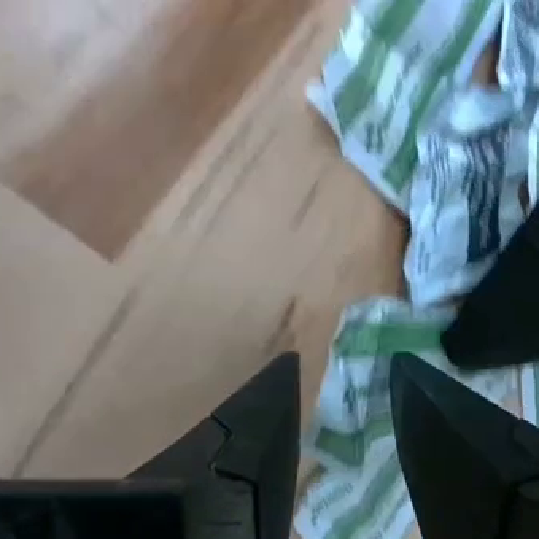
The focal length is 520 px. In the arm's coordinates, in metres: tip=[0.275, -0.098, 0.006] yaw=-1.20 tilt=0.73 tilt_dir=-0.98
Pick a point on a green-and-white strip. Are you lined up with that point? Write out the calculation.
Green-and-white strip: pixel (366, 333)
Spot straight below the gripper: (323, 372)
Offset right in the image ≈ 0.012 m
Offset up in the image ≈ 0.007 m
Image right, in the arm's axes = (cos(yaw), sin(yaw)) = (cos(-1.20), sin(-1.20)) = (0.362, -0.932)
Image up, in the arm's axes = (-sin(yaw), cos(yaw)) = (0.932, 0.362)
Move = offset right × image right + offset up × image up = 0.012 × (0.362, -0.932) + 0.007 × (0.932, 0.362) = (0.011, -0.009) m
New position = tip + move = (0.275, -0.098) + (0.011, -0.009) = (0.286, -0.107) m
Length of the move = √(0.011² + (-0.009)²) = 0.014 m
Lined up (within 0.02 m)? 0.014 < 0.02, so yes
